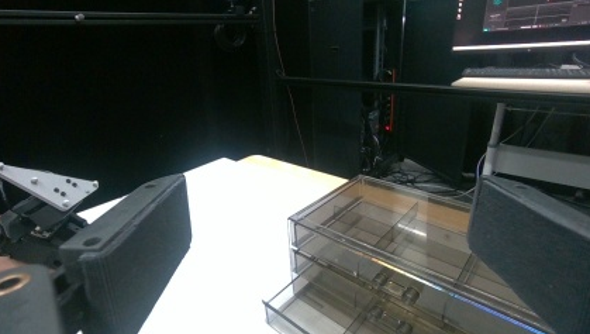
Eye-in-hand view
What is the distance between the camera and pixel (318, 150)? 189.6 cm.
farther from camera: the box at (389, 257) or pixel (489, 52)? Pixel (489, 52).
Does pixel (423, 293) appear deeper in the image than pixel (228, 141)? Nope.
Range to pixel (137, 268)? 6.4 cm.
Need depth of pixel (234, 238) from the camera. 44.3 cm.
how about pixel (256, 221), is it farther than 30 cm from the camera Yep.
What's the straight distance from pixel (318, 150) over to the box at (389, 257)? 166.5 cm.
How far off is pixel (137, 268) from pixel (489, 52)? 164.5 cm.
